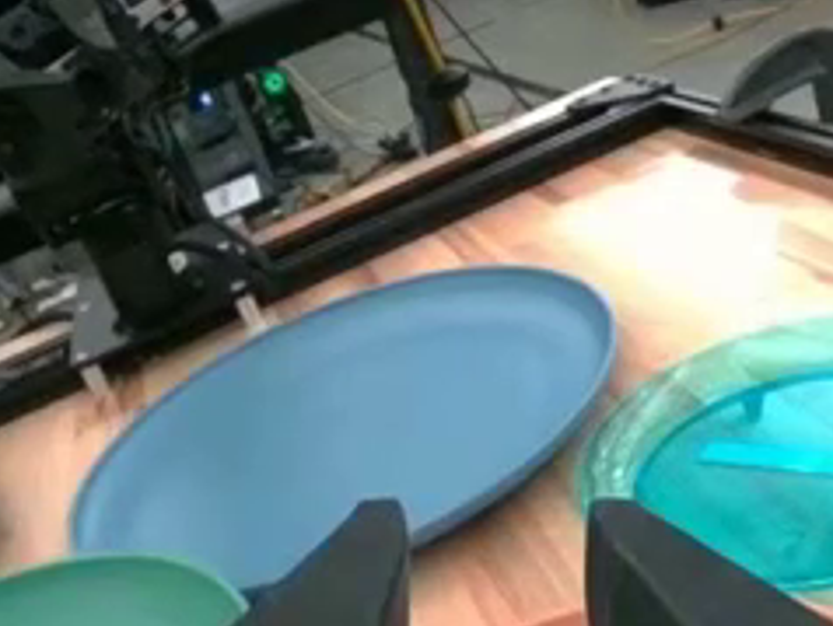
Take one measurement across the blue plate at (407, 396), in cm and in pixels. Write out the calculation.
Actual span ≈ 25.6 cm
Edge pixels: (79, 499), (611, 360)
Span in the image = sqrt((611 - 79)^2 + (499 - 360)^2) = 550 px
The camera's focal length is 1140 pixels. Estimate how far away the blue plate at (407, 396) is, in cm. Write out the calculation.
Depth = focal length * actual span / span in the image = 1140 * 25.6 / 550 = 53.1 cm
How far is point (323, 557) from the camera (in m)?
0.092
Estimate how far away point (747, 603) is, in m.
0.083
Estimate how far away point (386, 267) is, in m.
0.717
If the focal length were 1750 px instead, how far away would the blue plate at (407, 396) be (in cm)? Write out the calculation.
Depth = focal length * actual span / span in the image = 1750 * 25.6 / 550 = 81.5 cm
